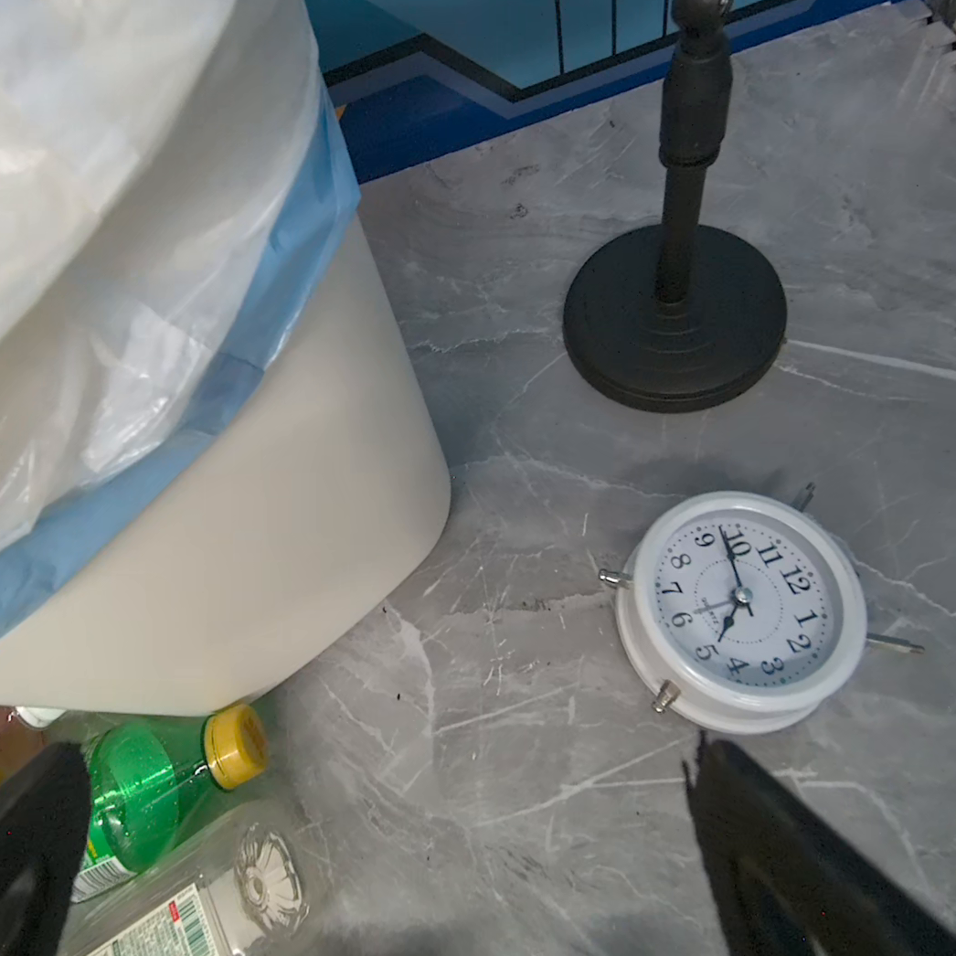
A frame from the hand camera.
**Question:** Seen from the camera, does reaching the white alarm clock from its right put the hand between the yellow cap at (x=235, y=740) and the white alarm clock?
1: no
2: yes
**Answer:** 1: no

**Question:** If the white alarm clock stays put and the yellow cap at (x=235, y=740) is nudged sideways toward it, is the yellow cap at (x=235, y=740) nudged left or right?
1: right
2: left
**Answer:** 1: right

